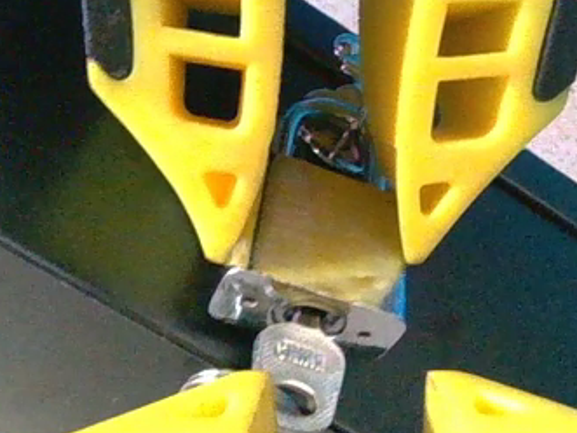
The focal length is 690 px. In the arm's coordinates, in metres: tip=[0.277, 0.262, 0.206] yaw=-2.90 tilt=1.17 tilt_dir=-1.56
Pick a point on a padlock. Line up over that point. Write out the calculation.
Padlock: at (323, 233)
Where the gripper would land: (324, 420)
Gap right in the image ~ -0.003 m
Gap up in the image ~ 0.028 m
Image right, in the arm's axes = (cos(yaw), sin(yaw)) = (cos(-2.90), sin(-2.90)) = (-0.971, -0.239)
Image up, in the arm's axes = (-sin(yaw), cos(yaw)) = (0.239, -0.971)
Move = gap right * image right + gap up * image up = -0.003 * (-0.971, -0.239) + 0.028 * (0.239, -0.971) = (0.010, -0.026) m
Goal = tip + move = (0.277, 0.262) + (0.010, -0.026) = (0.287, 0.236) m
Distance to move = sqrt(0.010**2 + (-0.026)**2) = 0.028 m
Lined up before moving (within 0.02 m)? 0.028 >= 0.02, so no
